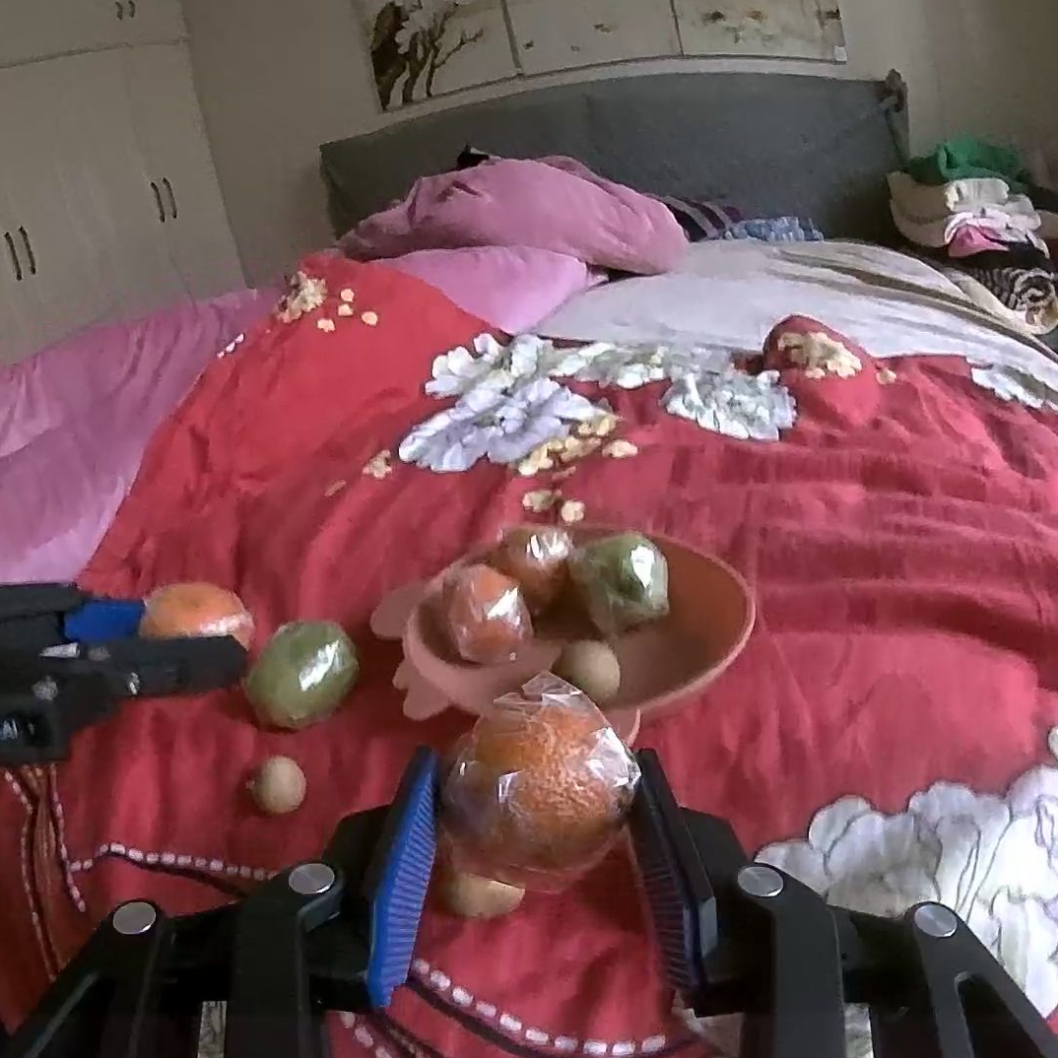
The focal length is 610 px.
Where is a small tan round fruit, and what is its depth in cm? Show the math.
Position in the image: (587, 666)
Edge pixels: (565, 648), (619, 686)
Size in pixels = sqrt((619 - 565)**2 + (686 - 648)**2) = 66 px
True size ~ 2.4 cm
Depth = focal length * true size / size in pixels = 610 * 2.4 / 66 = 22.2 cm
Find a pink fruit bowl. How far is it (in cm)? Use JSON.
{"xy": [680, 653], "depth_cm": 23.7}
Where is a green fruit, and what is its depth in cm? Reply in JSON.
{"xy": [302, 675], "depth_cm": 24.5}
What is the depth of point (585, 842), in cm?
10.3
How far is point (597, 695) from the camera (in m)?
0.21
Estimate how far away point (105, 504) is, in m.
0.40
